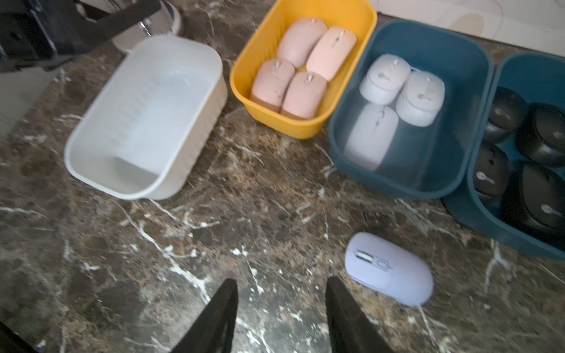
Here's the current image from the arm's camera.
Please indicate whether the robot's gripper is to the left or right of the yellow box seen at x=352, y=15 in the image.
left

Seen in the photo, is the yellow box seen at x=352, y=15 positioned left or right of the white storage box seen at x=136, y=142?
right

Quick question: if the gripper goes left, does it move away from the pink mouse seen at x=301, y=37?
yes

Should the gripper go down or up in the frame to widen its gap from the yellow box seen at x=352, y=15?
down

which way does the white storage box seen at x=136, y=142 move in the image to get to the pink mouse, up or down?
up

